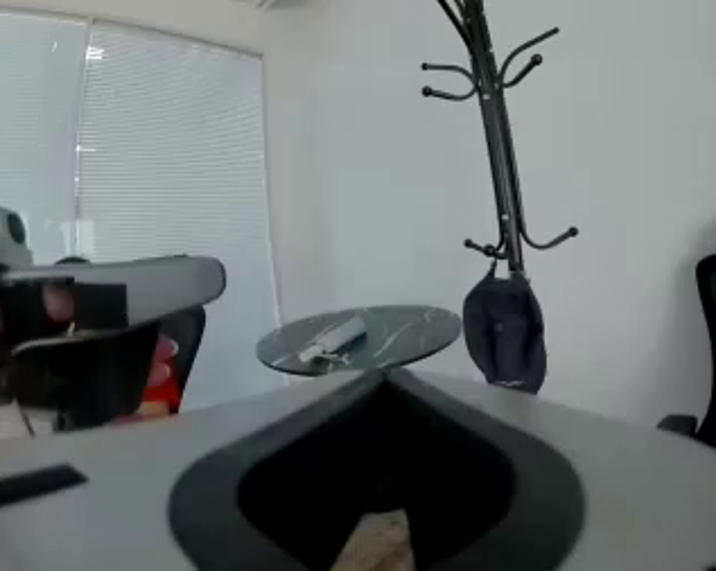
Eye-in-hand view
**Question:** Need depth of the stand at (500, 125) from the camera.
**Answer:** 1.9 feet

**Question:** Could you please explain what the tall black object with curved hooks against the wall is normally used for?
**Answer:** It is a coat rack, normally used for hanging coats, hats and bags.

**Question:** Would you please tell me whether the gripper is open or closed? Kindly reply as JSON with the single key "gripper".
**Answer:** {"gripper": "closed"}

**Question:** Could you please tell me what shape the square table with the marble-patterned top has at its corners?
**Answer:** The marble-patterned table top is actually rounded, so it has no corners.

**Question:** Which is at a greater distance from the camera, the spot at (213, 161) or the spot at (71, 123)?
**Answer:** The spot at (213, 161)

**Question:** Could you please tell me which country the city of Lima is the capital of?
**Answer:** Lima is the capital of Peru.

